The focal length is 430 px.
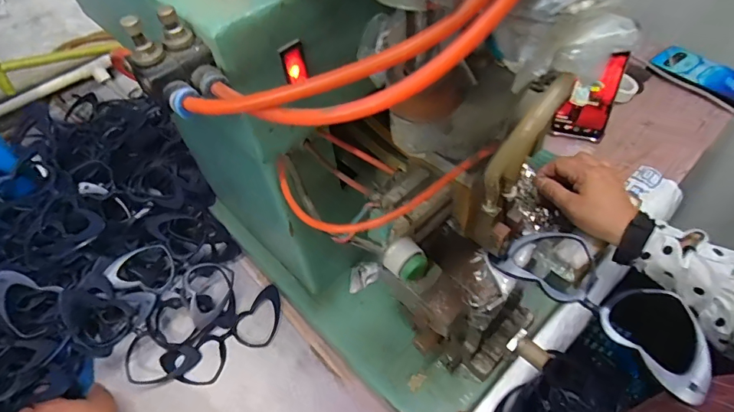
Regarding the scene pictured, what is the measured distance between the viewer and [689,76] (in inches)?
28.25

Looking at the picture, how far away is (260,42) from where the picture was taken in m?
0.196

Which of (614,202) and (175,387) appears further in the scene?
(175,387)

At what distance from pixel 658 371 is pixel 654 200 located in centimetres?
38.8

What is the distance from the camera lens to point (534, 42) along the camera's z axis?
0.193m

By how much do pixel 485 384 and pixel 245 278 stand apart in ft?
1.044

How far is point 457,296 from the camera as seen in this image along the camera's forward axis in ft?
1.063

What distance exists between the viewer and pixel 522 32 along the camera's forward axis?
0.639 ft

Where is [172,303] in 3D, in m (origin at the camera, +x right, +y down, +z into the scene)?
(-0.229, 0.115, 0.505)

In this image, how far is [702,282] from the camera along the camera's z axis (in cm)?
39.9

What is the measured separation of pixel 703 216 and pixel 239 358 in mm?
1074

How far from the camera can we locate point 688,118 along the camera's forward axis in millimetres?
664

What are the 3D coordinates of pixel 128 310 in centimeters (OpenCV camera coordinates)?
(-26.4, 11.6, 47.4)

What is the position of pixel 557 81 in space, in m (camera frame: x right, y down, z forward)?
(0.089, -0.058, 0.199)

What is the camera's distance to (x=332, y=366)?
48.3cm

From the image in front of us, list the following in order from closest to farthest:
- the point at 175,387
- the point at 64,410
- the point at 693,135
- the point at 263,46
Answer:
the point at 263,46, the point at 64,410, the point at 175,387, the point at 693,135

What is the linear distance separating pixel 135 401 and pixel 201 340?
8.8 centimetres

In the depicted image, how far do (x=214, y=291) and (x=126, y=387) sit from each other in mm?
140

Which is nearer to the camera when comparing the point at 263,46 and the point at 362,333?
the point at 263,46

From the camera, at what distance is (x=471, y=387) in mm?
414

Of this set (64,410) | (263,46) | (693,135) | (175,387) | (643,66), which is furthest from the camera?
(643,66)

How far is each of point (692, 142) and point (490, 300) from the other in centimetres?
52.0

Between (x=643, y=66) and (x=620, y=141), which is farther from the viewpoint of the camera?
(x=643, y=66)
